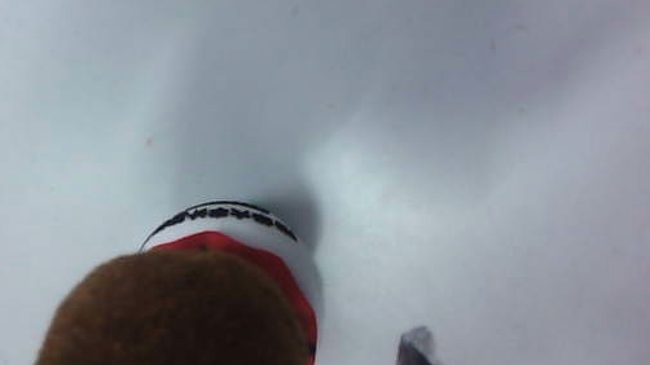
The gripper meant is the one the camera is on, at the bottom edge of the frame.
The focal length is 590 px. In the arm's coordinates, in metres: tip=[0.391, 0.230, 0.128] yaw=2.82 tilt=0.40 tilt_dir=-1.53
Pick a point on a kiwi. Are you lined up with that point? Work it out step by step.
Kiwi: at (167, 342)
Spot straight below the gripper: (189, 348)
Error right in the picture ≈ -0.002 m
Error up in the picture ≈ 0.003 m
Picture right, in the arm's axes = (cos(yaw), sin(yaw)) = (cos(2.82), sin(2.82)) = (-0.949, 0.316)
Picture up, in the arm's axes = (-sin(yaw), cos(yaw)) = (-0.316, -0.949)
Move = error right × picture right + error up × picture up = -0.002 × (-0.949, 0.316) + 0.003 × (-0.316, -0.949) = (0.001, -0.003) m
Goal = tip + move = (0.391, 0.230) + (0.001, -0.003) = (0.392, 0.227) m
Distance to move = √(0.001² + (-0.003)²) = 0.003 m
Lined up (within 0.02 m)? 0.003 < 0.02, so yes
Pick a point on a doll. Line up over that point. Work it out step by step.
Doll: at (298, 256)
Spot straight below the gripper: (189, 348)
Error right in the picture ≈ 0.013 m
Error up in the picture ≈ -0.016 m (as if seen from straight overhead; perspective puts the point's pixel above the landing spot)
Picture right, in the arm's axes = (cos(yaw), sin(yaw)) = (cos(2.82), sin(2.82)) = (-0.949, 0.316)
Picture up, in the arm's axes = (-sin(yaw), cos(yaw)) = (-0.316, -0.949)
Move = error right × picture right + error up × picture up = 0.013 × (-0.949, 0.316) + (-0.016) × (-0.316, -0.949) = (-0.007, 0.019) m
Goal = tip + move = (0.391, 0.230) + (-0.007, 0.019) = (0.384, 0.249) m
Distance to move = √((-0.007)² + 0.019²) = 0.02025 m
Already lined up (within 0.02 m)? 0.02025 ≥ 0.02, so no
